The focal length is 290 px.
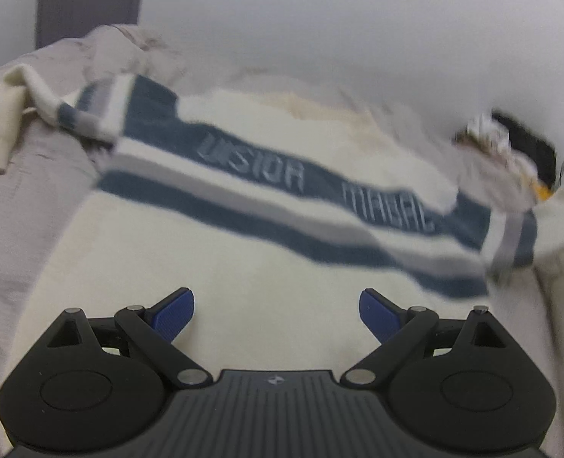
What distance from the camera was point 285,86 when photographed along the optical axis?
0.645m

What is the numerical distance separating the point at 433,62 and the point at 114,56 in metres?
1.164

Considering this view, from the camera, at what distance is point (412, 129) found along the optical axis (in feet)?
2.174

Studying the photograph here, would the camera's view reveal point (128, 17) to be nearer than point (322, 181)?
No

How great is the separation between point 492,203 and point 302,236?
53.8 centimetres

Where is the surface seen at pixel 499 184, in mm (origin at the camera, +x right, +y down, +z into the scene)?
(587, -119, 600)

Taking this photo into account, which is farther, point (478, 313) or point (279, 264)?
point (279, 264)

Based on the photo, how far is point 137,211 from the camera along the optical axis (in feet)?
0.803

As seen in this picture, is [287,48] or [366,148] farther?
[287,48]

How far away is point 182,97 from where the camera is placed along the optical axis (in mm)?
459

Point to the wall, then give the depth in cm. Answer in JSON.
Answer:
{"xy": [354, 28], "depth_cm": 92.4}

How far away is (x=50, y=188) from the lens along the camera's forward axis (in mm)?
250

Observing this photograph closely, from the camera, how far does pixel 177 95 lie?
448 millimetres

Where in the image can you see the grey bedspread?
(15, 214)

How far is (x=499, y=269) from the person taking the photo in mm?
358

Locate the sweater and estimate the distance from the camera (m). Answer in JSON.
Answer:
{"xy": [216, 276], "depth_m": 0.233}

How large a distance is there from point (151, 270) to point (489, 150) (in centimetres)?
125.5

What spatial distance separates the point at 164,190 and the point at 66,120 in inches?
8.24

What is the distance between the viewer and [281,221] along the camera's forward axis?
0.302 meters

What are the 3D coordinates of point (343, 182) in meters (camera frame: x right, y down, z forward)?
(0.087, -0.067, 0.400)
